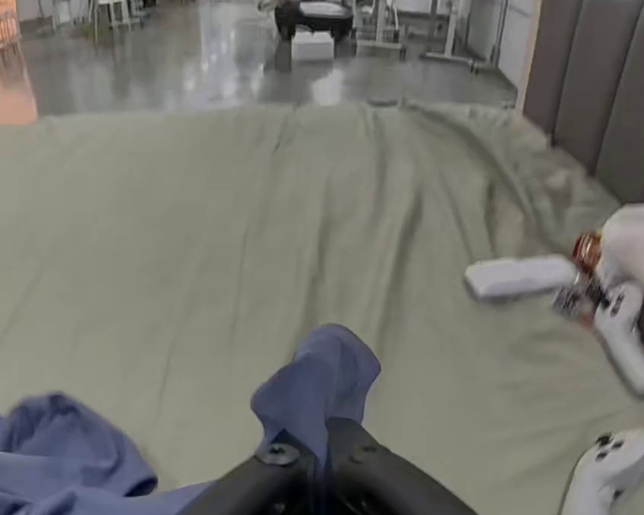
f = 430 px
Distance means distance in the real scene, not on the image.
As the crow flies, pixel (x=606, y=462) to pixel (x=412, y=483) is 0.303 m.
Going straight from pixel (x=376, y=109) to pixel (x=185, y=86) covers 2.267 m.
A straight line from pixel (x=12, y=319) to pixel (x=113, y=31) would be 5.332 m long.
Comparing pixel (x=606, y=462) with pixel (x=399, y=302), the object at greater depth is pixel (x=399, y=302).
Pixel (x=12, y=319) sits 0.400 m from the camera.
